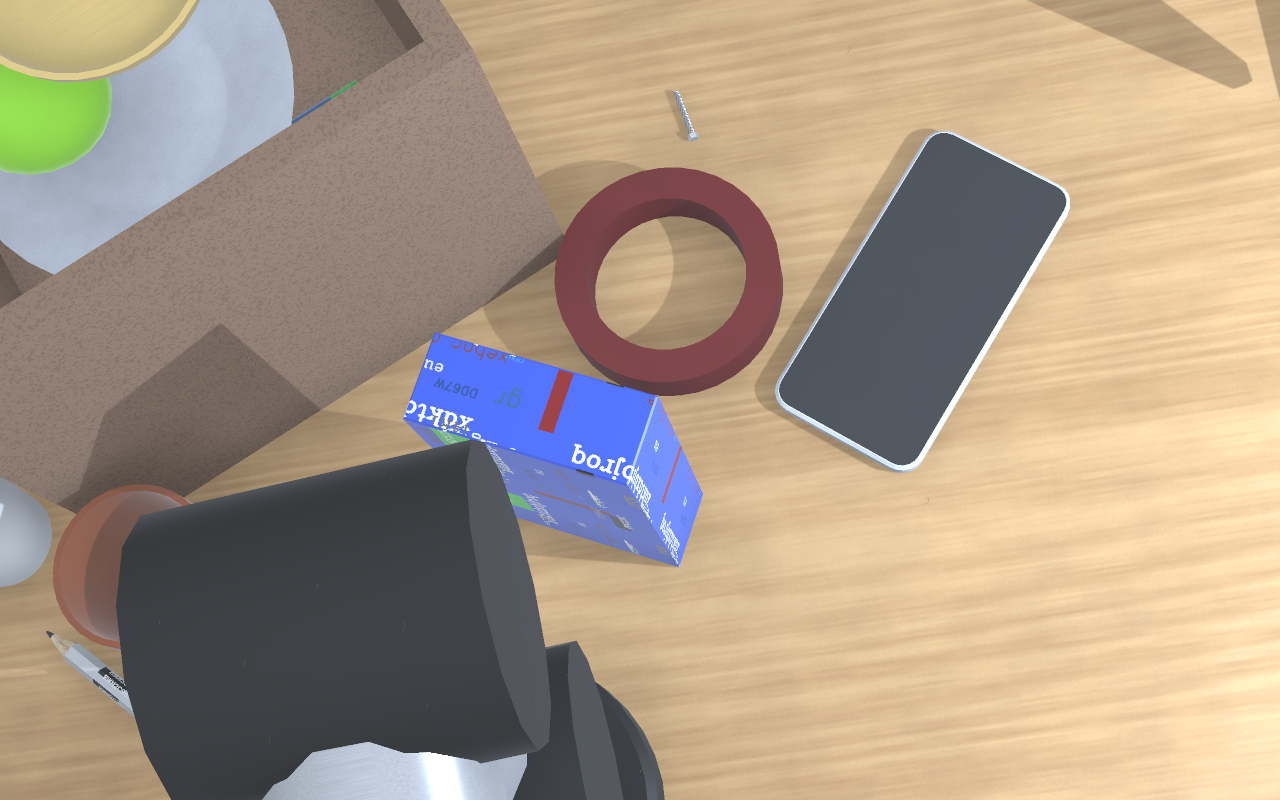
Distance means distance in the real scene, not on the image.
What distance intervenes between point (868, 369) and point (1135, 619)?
0.542ft

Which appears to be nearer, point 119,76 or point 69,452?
point 69,452

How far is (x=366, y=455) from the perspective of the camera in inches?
34.42

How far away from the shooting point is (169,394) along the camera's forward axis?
2.559ft

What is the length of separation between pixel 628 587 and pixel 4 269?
36.1 centimetres

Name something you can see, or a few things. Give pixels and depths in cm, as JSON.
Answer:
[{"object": "bolt", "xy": [686, 118], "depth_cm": 89.5}, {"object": "box", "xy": [563, 445], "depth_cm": 68.2}]

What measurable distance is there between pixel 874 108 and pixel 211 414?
1.154 ft

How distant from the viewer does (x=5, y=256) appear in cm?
92.6

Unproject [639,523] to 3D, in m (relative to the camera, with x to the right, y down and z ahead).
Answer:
(0.000, 0.052, 0.751)

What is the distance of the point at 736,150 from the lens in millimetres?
891

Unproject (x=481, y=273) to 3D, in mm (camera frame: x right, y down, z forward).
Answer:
(-75, -60, 853)

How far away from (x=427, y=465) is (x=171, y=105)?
0.342 metres

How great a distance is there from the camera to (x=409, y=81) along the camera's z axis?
678 millimetres

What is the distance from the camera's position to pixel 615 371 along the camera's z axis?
84.3 centimetres

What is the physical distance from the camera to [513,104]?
35.99 inches

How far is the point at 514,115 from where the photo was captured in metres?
0.912
